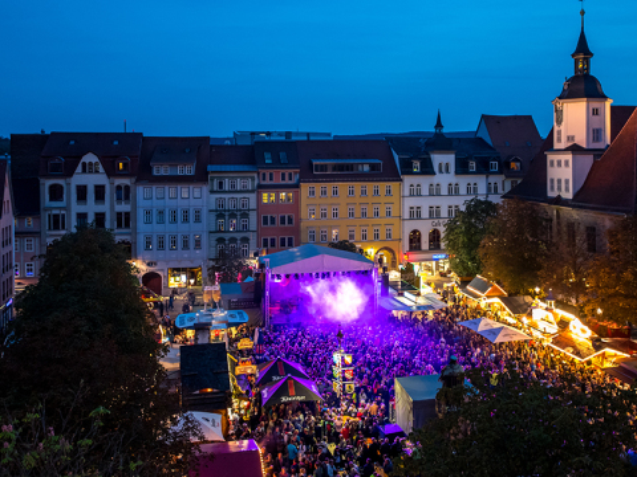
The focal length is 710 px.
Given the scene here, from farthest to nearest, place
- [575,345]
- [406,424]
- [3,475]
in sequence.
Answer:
[575,345], [406,424], [3,475]

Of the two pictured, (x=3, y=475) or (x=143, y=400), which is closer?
(x=3, y=475)

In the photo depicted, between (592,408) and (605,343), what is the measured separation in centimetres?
1862

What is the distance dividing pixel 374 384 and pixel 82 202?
119 feet

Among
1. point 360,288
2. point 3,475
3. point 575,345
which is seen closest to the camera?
point 3,475

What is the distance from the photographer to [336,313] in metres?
41.3

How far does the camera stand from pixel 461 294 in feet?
157

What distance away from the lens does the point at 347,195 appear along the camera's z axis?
59.6 metres

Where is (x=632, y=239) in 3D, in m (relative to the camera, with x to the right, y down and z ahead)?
(13.66, 0.03, 30.64)

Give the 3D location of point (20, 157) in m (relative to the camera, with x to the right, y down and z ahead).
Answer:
(-23.42, -6.42, 57.16)

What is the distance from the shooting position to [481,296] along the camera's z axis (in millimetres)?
41890

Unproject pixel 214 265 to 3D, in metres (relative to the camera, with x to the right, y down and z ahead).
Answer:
(-7.85, 2.05, 54.30)

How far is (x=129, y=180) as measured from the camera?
56180 millimetres

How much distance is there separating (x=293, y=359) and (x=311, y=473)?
11866 millimetres

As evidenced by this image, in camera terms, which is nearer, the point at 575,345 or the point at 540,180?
the point at 575,345

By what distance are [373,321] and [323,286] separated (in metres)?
3.60

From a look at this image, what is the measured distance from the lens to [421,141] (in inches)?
2684

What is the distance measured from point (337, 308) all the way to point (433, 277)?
20042 mm

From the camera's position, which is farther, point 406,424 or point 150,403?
point 406,424

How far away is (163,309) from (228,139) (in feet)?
123

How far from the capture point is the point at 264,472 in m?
19.0

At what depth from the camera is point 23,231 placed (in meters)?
54.3

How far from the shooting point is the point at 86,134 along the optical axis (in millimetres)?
57506
